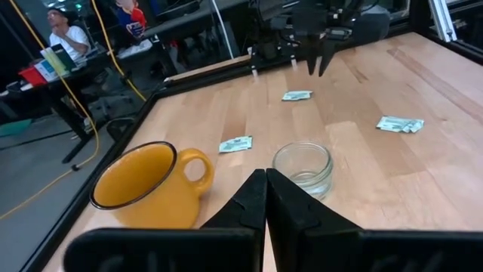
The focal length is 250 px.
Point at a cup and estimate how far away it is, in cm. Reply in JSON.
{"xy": [303, 159], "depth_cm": 33.0}
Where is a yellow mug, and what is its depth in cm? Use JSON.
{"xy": [163, 191], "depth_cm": 27.9}
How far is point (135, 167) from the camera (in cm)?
34.2
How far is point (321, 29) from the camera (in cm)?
35.5
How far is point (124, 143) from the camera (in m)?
0.584
